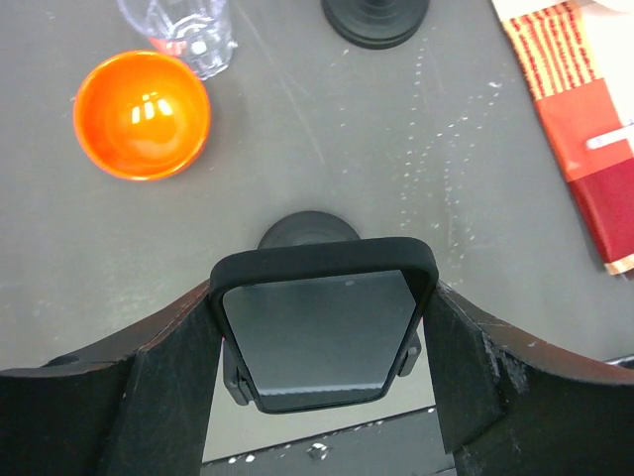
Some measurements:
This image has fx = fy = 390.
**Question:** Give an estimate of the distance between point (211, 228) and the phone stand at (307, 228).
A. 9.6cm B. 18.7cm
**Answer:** A.

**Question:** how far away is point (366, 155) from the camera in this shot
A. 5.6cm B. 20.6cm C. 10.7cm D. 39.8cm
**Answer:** D.

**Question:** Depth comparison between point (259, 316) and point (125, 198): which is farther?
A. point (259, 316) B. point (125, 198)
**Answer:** B.

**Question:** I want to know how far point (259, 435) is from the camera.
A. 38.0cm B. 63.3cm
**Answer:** A.

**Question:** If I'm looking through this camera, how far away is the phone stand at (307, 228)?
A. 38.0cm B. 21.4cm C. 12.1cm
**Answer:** A.

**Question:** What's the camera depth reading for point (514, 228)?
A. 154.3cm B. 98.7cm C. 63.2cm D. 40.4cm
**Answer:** D.

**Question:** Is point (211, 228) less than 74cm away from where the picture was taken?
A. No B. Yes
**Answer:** B.

